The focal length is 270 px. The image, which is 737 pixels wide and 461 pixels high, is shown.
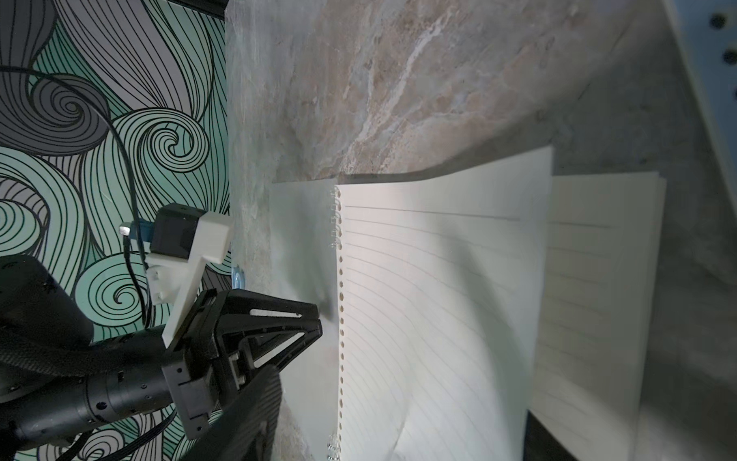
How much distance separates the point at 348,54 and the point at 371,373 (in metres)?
0.22

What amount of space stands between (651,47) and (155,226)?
0.862ft

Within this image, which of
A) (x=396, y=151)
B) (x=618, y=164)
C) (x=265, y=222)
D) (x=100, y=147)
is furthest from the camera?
(x=100, y=147)

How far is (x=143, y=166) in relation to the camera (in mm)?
529

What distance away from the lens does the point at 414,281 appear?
160 mm

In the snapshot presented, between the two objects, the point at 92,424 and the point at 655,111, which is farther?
the point at 92,424

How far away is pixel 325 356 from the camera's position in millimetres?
256

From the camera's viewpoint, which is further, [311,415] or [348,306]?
[311,415]

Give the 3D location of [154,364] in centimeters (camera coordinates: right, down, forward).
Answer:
(-15.5, 9.0, 20.0)

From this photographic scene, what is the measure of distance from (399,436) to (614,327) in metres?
0.14

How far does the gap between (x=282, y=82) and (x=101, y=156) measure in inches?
16.83

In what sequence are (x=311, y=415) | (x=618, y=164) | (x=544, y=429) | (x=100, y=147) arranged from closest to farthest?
(x=544, y=429), (x=618, y=164), (x=311, y=415), (x=100, y=147)

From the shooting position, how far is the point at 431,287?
15.0cm

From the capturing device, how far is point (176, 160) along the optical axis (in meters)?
0.56

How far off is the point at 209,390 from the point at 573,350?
218mm

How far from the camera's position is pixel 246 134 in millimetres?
436

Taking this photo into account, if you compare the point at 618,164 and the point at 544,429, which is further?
the point at 618,164

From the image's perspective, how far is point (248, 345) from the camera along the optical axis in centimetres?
22.8

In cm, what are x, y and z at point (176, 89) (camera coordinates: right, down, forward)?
(-38.0, -25.9, 53.7)

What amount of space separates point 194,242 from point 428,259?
0.543ft

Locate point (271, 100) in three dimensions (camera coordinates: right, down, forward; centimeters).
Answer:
(-12.1, -15.2, 34.0)

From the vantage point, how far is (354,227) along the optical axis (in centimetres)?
20.6

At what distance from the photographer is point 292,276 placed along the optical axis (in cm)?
30.8
